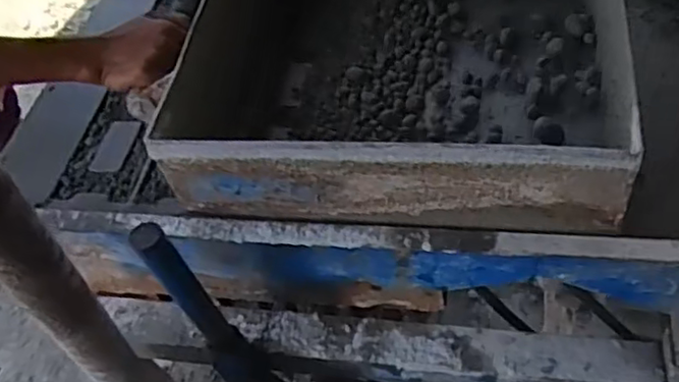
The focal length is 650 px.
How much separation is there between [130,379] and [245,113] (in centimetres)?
32.5

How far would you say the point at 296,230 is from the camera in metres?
0.682

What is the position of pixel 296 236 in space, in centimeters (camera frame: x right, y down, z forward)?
(-4.1, 4.7, 67.7)

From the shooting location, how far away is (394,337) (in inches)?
34.25

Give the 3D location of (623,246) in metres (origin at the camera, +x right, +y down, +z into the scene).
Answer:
(0.281, 0.054, 0.606)

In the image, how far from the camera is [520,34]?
0.837 meters

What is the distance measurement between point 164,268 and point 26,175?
31.3 centimetres

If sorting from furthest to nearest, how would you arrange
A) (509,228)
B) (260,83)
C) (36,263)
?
(260,83) > (509,228) > (36,263)

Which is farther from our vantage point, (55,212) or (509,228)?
(55,212)

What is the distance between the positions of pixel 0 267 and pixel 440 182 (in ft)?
1.176

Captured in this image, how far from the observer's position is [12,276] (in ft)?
1.403

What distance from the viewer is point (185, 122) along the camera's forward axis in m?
0.700

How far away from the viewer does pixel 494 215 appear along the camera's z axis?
639 millimetres

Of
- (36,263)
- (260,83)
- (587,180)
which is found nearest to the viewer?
(36,263)

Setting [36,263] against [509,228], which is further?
[509,228]

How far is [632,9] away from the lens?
0.847m

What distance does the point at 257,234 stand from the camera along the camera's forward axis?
68.5 cm

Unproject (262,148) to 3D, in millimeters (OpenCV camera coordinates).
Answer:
(-69, -40, 621)

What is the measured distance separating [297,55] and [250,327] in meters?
0.377

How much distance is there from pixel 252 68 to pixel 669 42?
53.8cm

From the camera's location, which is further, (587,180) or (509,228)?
(509,228)

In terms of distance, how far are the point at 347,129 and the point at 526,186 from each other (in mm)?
264

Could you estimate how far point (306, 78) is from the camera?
0.849 meters
